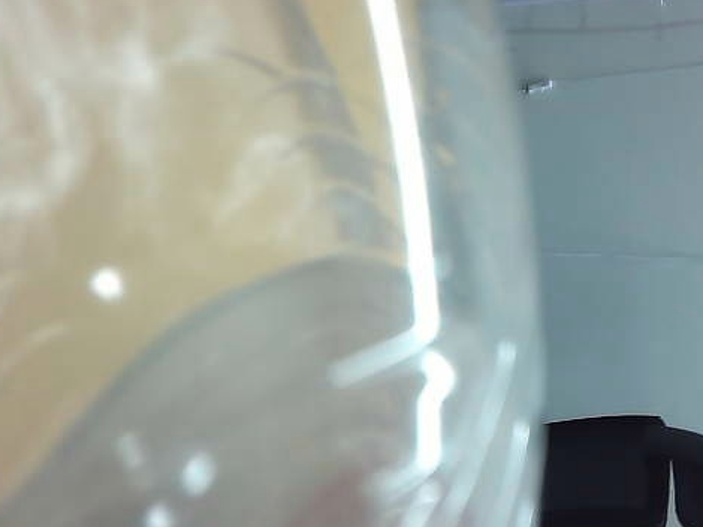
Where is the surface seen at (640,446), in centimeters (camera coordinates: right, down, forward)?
(53.3, 33.7, 121.9)

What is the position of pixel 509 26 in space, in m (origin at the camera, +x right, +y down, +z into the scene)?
(0.376, -0.564, 1.618)

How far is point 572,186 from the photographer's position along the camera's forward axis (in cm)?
160.3

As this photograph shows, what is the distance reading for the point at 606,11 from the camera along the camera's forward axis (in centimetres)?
152.1

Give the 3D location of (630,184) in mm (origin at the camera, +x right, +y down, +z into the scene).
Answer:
(642, -181, 1538)

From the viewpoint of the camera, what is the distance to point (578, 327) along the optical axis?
1.636 m

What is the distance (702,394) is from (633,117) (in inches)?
25.85

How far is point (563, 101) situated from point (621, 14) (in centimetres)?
21.9

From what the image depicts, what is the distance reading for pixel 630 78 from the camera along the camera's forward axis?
4.969 feet

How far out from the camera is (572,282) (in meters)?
1.629

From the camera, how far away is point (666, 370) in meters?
1.555

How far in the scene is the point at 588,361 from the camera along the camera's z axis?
1635 millimetres

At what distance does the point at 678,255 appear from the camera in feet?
4.937

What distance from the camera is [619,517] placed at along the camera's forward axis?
106.9 centimetres

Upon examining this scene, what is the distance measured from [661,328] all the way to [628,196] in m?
0.317

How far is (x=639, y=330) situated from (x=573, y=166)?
0.417 m

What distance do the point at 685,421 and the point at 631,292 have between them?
1.074ft

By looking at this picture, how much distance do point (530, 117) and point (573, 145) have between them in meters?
0.126
